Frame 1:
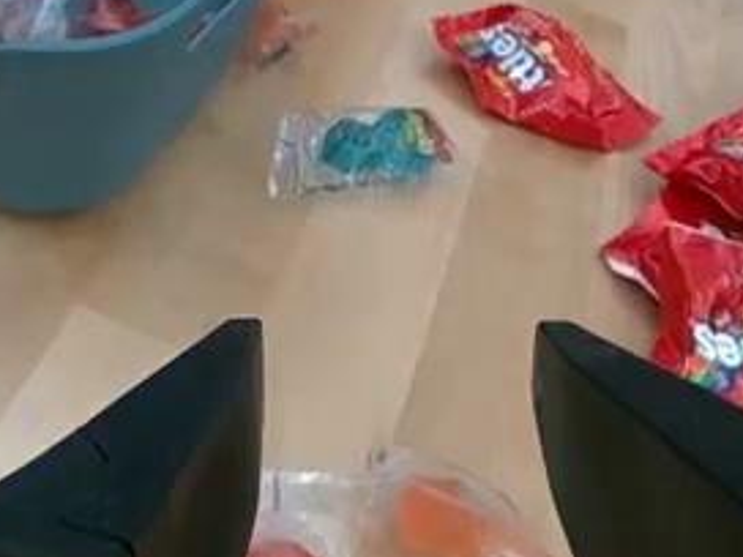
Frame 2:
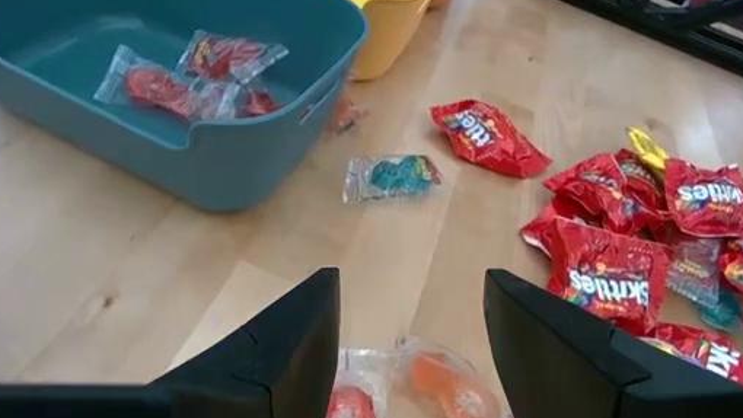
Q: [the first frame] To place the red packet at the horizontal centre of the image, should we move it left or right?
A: Left
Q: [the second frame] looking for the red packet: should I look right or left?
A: Right
